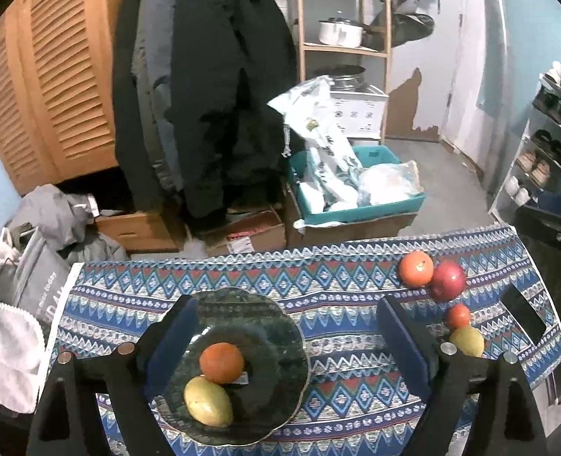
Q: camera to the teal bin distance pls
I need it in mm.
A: 629 mm
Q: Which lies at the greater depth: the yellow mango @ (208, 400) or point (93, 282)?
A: Point (93, 282)
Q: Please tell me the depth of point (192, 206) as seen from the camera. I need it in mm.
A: 601 mm
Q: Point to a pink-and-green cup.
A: I don't see any pink-and-green cup in this image.
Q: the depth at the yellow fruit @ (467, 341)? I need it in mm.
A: 264 mm
